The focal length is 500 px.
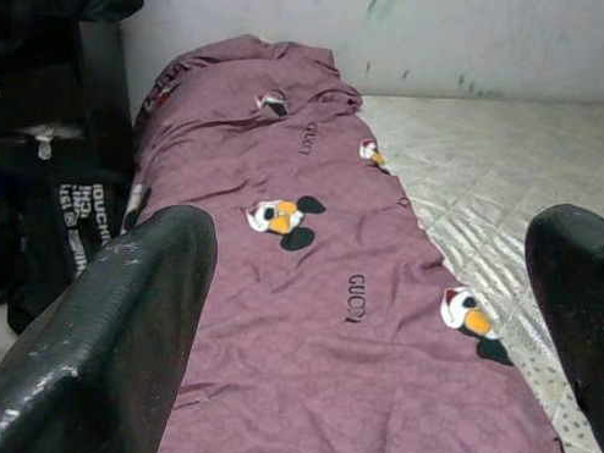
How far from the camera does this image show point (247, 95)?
1149 mm

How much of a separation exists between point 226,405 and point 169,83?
94.8 cm

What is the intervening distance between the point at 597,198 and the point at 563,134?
38.1 cm

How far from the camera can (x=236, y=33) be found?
4.334 feet

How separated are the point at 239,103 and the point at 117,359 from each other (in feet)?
3.624

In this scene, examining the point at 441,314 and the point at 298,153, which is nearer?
the point at 441,314

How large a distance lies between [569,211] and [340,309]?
22.01 inches

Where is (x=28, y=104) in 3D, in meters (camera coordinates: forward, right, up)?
(0.998, -0.528, 0.238)

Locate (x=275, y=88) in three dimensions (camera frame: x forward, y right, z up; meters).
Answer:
(1.193, -0.063, 0.332)

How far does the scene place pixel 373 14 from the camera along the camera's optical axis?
134.3cm

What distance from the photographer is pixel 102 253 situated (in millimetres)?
78

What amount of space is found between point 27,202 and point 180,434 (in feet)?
2.626

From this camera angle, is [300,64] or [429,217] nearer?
[429,217]

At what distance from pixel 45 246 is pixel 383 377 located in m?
0.831

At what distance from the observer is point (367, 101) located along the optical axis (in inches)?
54.74

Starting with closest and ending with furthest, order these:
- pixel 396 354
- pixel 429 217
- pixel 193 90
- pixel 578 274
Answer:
pixel 578 274, pixel 396 354, pixel 429 217, pixel 193 90

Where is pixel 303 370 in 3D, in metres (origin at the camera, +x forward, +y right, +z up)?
(0.554, 0.003, -0.157)

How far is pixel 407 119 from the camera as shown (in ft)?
4.261

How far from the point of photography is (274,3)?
4.244 ft

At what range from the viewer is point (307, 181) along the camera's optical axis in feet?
2.995

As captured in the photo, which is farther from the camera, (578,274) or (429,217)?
(429,217)

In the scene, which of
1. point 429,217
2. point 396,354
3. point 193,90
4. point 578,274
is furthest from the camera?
point 193,90

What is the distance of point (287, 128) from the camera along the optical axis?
1.080 metres
